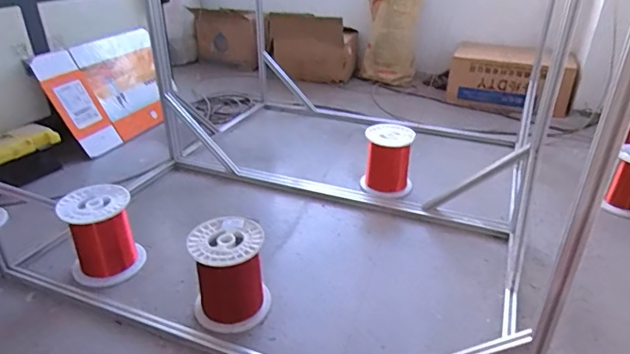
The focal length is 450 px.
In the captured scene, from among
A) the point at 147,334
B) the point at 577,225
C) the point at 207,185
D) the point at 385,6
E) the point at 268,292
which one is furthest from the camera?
the point at 385,6

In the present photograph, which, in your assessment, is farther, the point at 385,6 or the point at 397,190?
the point at 385,6

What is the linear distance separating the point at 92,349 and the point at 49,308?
22.7 centimetres

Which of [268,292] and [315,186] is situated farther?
[315,186]

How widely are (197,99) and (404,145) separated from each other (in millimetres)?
1408

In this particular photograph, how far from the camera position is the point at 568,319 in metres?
1.130

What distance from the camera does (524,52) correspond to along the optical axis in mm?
2416

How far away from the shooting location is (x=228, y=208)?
1647 mm

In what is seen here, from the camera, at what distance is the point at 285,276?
1.404m

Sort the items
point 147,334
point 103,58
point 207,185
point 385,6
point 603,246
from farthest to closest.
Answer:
point 385,6 > point 103,58 > point 207,185 > point 603,246 > point 147,334

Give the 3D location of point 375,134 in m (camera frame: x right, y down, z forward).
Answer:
(0.231, -0.161, 1.718)

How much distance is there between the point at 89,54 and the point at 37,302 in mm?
1248

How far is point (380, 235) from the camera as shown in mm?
1624

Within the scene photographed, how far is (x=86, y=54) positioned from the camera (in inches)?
82.41

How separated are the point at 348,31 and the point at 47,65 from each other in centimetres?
167.3

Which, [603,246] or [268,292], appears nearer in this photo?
[268,292]

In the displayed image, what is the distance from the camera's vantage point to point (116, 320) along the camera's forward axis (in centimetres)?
123.4

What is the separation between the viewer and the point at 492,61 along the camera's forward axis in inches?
97.98

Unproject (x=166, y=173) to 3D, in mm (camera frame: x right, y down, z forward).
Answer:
(-618, -13, 1903)

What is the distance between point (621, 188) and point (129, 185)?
185.3 cm

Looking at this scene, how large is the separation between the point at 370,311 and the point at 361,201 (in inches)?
22.04

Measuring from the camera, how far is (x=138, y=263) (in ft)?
4.603

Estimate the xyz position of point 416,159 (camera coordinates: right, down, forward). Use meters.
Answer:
(0.468, -0.081, 2.077)
